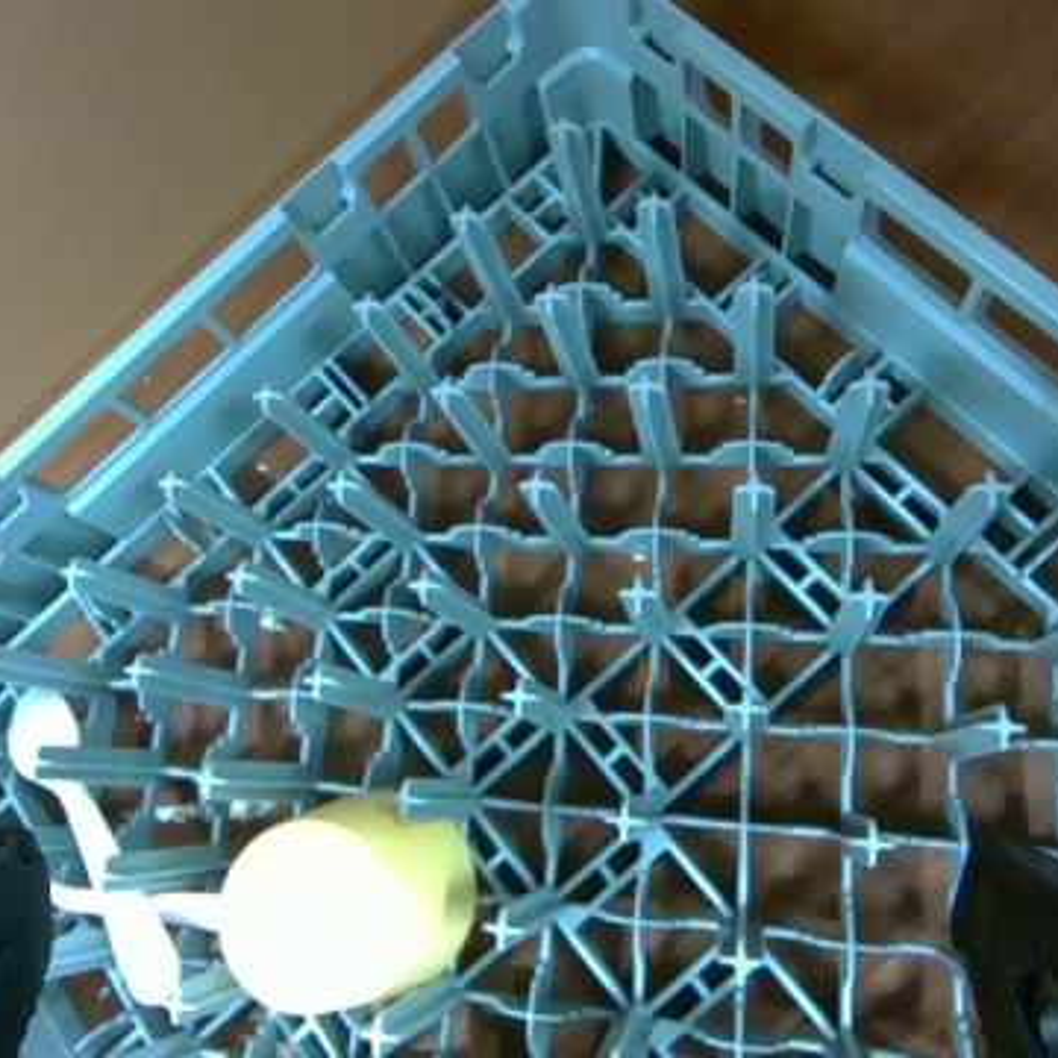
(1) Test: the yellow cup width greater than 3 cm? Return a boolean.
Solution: True
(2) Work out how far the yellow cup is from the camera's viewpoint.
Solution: 29.4 cm
